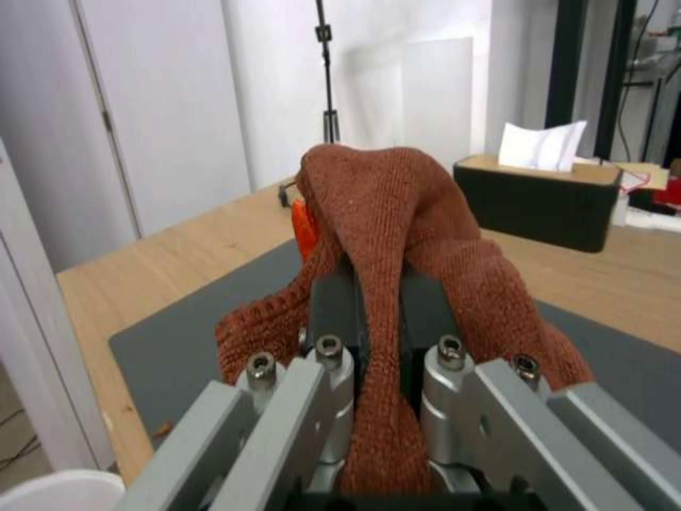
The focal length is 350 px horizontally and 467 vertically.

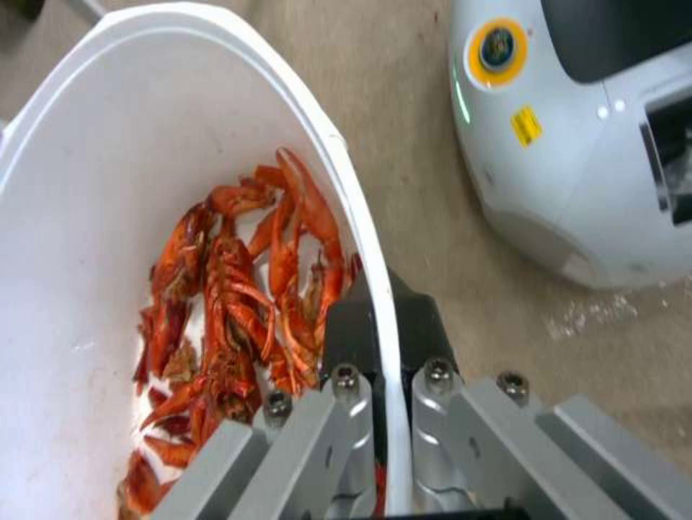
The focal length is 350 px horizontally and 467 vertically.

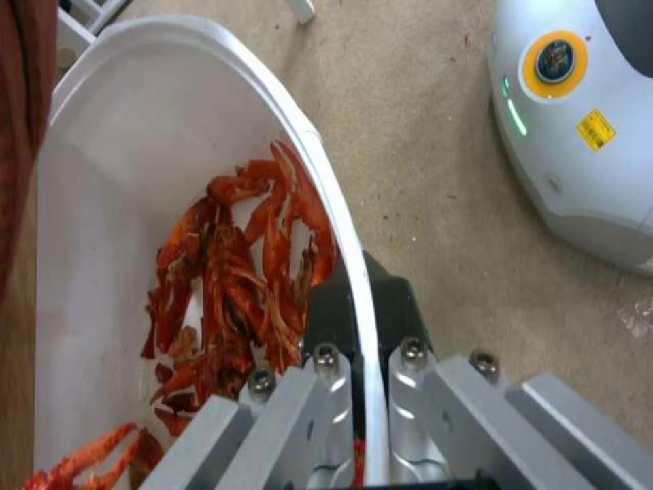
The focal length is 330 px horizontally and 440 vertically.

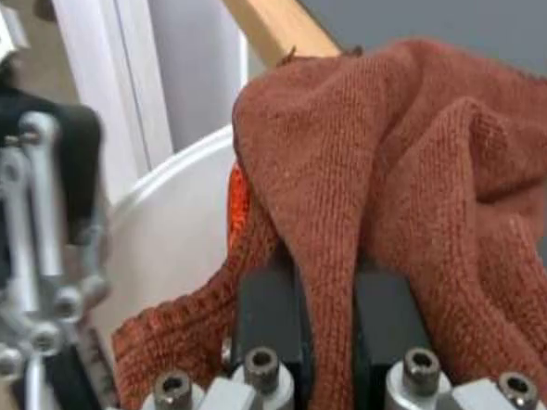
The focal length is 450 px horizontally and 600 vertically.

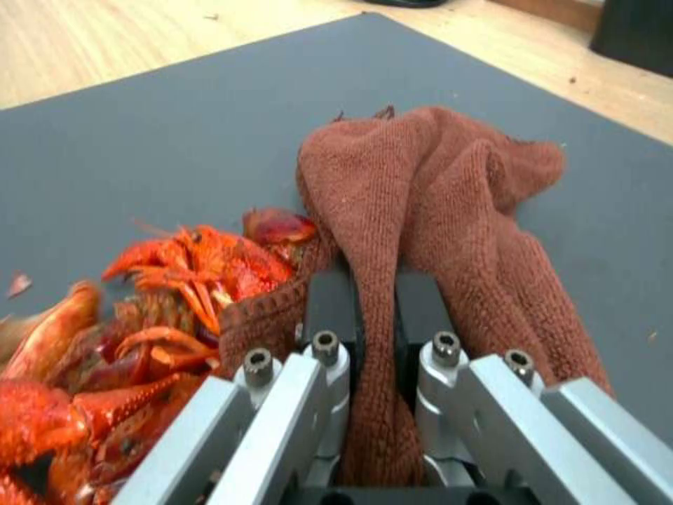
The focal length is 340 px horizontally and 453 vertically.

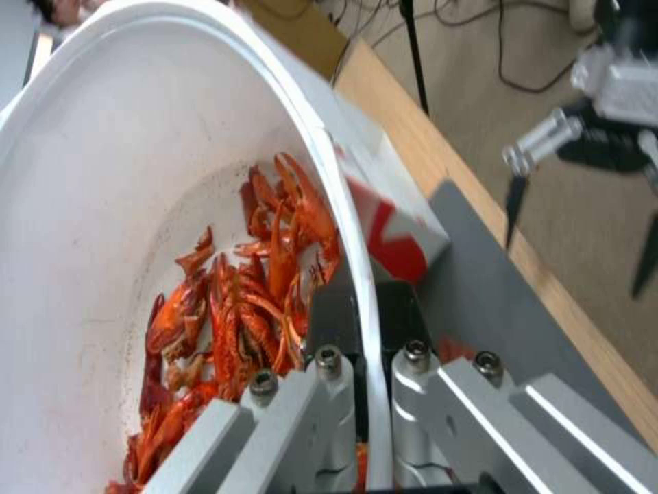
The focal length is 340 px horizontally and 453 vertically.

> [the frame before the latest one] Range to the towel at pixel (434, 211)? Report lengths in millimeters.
The towel at pixel (434, 211) sits about 146 millimetres away.
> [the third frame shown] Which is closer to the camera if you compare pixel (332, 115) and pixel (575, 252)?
Pixel (575, 252) is in front.
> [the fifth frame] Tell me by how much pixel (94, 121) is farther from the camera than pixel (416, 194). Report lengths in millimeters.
Around 80 millimetres, I think.
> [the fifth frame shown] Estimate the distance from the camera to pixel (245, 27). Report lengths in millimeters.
357 millimetres or so.
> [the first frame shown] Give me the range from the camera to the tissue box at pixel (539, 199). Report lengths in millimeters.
Close to 522 millimetres.
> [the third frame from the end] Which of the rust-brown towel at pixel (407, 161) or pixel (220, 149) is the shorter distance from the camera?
The nearer one is the rust-brown towel at pixel (407, 161).
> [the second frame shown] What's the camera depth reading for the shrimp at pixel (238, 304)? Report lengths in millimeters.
208 millimetres.
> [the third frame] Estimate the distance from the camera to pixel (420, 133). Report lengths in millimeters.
Maybe 822 millimetres.
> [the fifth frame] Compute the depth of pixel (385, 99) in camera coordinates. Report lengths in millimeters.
Looks like 268 millimetres.
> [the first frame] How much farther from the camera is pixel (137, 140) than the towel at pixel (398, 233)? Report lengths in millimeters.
Pixel (137, 140) is farther by 891 millimetres.
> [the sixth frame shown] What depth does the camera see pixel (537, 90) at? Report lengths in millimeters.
Maybe 1119 millimetres.
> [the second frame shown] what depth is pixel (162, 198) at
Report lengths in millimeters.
About 211 millimetres from the camera.
